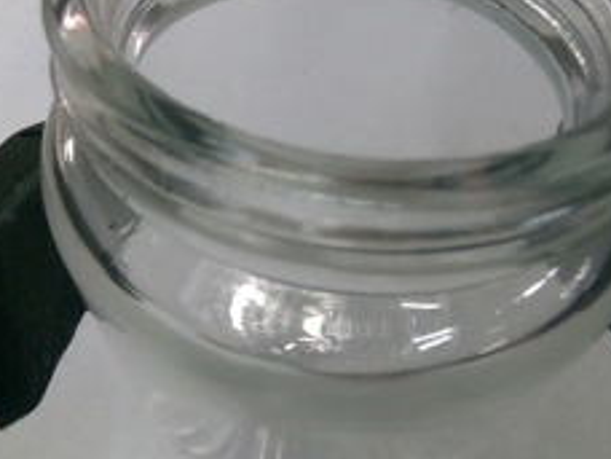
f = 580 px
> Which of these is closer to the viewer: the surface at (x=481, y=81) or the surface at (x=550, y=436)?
The surface at (x=550, y=436)
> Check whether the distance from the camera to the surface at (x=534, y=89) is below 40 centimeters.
Yep
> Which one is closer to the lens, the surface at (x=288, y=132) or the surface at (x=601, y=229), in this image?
The surface at (x=601, y=229)
